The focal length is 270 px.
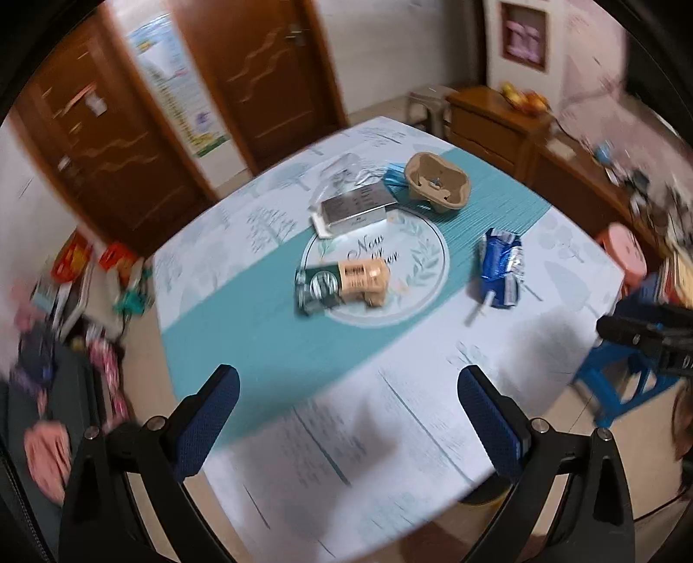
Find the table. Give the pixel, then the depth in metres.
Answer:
(389, 433), 0.247 metres

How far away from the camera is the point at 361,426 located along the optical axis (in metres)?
0.257

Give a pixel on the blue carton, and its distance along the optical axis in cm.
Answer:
[500, 273], 26.8 cm

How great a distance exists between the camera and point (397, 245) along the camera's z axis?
0.362 m

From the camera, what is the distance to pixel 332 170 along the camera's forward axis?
1.593 feet

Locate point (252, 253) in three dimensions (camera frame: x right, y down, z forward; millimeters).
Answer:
(-152, -65, 417)

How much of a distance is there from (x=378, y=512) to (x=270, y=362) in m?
0.220

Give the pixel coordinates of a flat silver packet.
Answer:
(352,208)

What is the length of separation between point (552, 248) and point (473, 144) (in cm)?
115.7

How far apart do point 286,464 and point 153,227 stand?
217.5 centimetres

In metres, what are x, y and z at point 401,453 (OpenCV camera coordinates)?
(0.058, 0.164, 0.233)

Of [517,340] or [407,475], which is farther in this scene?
[517,340]

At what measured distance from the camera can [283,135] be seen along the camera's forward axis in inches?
73.45

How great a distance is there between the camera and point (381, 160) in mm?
474

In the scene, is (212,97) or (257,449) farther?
(212,97)

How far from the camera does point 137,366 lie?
1168 millimetres

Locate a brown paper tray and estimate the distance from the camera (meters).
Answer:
(437, 184), 0.388 meters

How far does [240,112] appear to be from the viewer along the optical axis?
5.012 feet

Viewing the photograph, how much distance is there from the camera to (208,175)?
158.3cm

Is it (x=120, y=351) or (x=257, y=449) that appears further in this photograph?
(x=120, y=351)

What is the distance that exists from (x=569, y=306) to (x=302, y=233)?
1.343 ft
